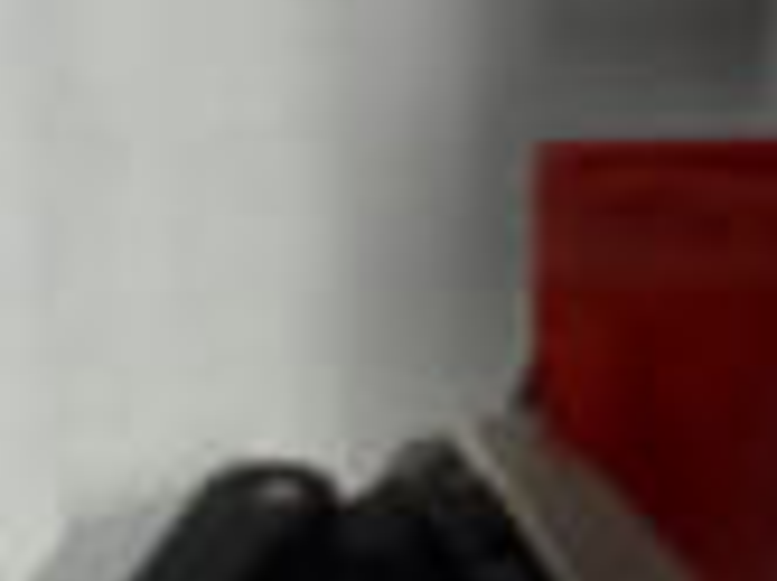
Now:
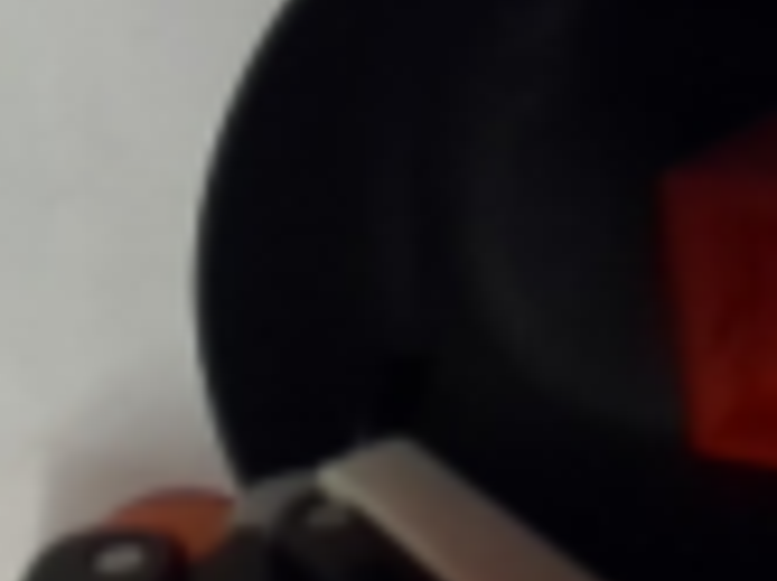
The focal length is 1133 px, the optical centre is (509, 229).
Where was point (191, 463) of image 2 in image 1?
hidden
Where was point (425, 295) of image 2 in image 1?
out of view
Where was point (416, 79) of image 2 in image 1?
out of view
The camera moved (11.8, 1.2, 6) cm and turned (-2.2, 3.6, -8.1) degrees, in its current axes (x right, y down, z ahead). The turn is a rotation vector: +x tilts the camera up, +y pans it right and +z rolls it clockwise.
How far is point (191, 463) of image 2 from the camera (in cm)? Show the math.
Match in image 1: hidden, so can't triangulate
Estimated depth ≈ 26.3 cm
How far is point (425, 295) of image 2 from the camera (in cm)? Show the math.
Match in image 1: out of view, so can't triangulate
Estimated depth ≈ 24.0 cm
